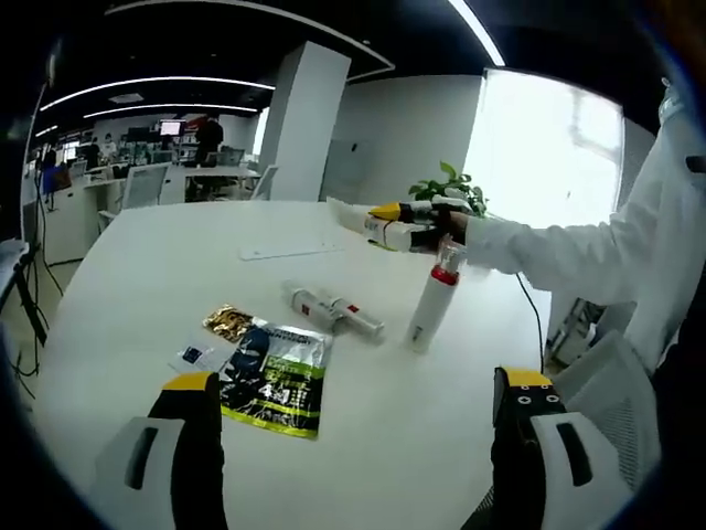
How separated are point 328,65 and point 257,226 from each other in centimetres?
307.8

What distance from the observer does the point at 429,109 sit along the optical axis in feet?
8.17

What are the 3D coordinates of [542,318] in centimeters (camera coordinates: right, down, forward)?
(54.6, 15.9, 51.6)

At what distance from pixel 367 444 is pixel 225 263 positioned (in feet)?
1.40

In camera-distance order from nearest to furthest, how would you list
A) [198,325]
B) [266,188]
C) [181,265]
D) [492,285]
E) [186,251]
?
[198,325]
[181,265]
[186,251]
[492,285]
[266,188]

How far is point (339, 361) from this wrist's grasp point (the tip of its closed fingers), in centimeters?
17.9

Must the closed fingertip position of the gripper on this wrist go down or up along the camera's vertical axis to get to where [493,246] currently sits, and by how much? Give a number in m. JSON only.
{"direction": "up", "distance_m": 0.078}

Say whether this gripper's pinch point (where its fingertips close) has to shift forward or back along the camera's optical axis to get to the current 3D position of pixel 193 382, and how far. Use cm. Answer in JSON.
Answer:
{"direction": "back", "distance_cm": 4.8}

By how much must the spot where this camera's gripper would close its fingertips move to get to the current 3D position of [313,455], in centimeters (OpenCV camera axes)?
(-3.8, 12.7, 3.7)

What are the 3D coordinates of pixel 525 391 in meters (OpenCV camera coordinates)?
(0.071, 0.053, 0.068)

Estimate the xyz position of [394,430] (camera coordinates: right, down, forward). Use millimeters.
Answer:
(40, 177, 203)

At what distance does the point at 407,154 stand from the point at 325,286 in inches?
115.66

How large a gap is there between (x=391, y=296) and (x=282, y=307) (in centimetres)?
21.8

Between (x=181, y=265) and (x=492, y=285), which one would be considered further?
(x=492, y=285)

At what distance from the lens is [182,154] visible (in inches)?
111.50

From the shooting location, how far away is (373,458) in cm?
16.8

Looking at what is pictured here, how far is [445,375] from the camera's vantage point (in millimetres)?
291

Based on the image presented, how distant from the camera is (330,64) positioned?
2.32 metres

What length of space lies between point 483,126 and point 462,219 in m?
2.62

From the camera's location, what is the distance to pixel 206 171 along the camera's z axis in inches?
79.16

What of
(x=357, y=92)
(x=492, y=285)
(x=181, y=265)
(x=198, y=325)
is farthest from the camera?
(x=357, y=92)

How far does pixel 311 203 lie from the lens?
1.14 m

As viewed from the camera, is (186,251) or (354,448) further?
(186,251)

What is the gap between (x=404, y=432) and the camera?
20.2cm

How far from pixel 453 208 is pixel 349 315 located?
9.66 inches

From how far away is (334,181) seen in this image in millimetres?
3829
